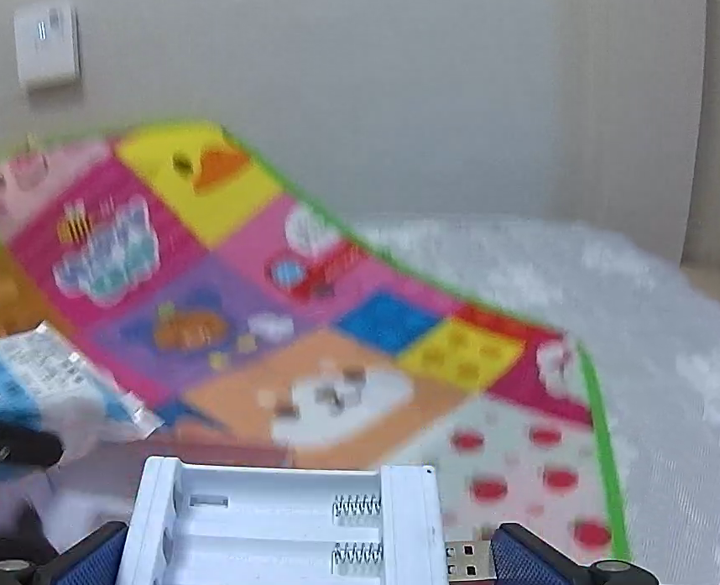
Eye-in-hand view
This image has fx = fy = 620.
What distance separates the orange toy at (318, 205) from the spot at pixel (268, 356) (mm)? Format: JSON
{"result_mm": null}
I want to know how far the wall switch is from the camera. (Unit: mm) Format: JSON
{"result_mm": 1105}
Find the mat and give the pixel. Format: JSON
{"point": [301, 336]}
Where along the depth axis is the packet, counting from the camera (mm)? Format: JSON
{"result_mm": 264}
